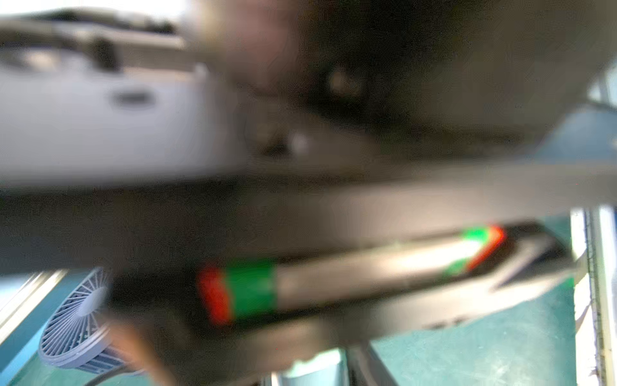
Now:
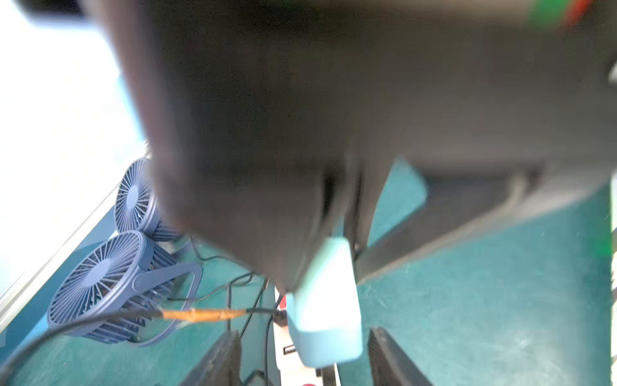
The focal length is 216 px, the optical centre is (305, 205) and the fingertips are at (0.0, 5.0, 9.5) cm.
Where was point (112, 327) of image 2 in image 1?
[106, 358]
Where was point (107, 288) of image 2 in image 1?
[96, 325]
